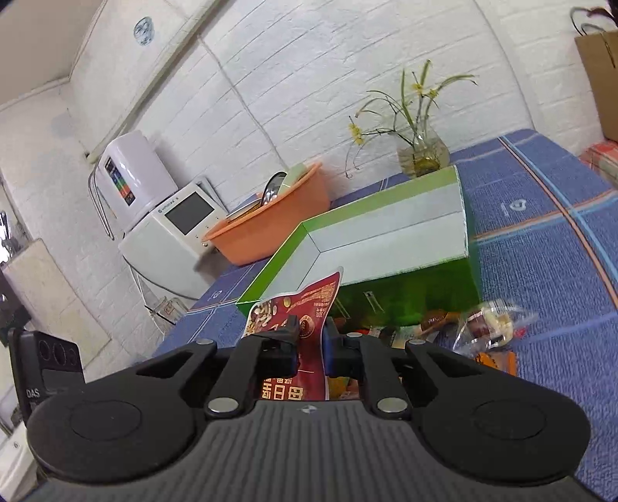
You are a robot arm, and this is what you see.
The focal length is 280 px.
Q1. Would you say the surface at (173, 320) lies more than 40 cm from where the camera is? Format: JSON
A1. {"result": true}

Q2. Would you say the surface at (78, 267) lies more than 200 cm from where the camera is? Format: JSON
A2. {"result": false}

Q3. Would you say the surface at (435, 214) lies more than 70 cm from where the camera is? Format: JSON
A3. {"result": false}

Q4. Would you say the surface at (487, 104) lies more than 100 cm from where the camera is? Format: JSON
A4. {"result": false}

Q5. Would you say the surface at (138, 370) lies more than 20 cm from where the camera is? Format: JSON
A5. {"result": false}

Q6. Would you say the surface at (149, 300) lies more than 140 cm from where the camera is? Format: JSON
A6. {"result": false}

